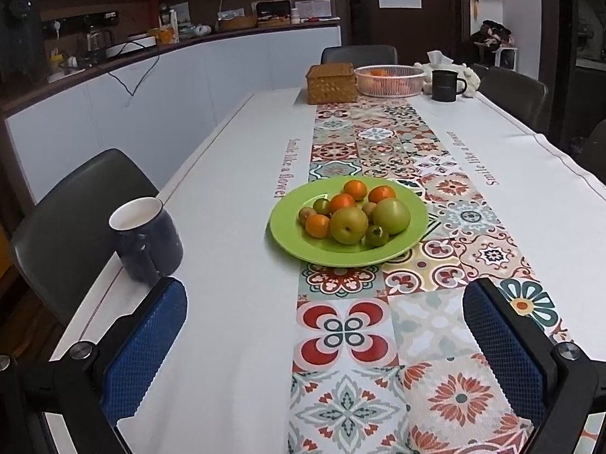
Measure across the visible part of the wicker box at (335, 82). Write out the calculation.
Actual size: about 15.3 cm
Edges: (307, 84), (355, 81)
Size in the image = sqrt((355 - 307)^2 + (84 - 81)^2) = 48 px
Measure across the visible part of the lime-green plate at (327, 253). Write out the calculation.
Actual size: about 21.7 cm
Edges: (269, 221), (427, 221)
Size in the image = 427 - 269 = 158 px
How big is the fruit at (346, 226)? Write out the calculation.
Actual size: about 4.8 cm
Edges: (333, 237), (363, 213)
Size in the image = sqrt((363 - 333)^2 + (237 - 213)^2) = 38 px
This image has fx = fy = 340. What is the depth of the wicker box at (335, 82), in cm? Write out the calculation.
Distance from the camera = focal length * actual size / size in the image = 340 * 15.3 / 48 = 108.4 cm
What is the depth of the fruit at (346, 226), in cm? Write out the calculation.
Distance from the camera = focal length * actual size / size in the image = 340 * 4.8 / 38 = 42.9 cm
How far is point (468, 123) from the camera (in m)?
0.833
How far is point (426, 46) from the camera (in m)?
2.383
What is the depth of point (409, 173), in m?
0.604
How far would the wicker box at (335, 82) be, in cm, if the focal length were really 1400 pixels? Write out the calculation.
Distance from the camera = focal length * actual size / size in the image = 1400 * 15.3 / 48 = 446.2 cm
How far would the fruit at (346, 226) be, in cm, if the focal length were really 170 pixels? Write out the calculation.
Distance from the camera = focal length * actual size / size in the image = 170 * 4.8 / 38 = 21.5 cm
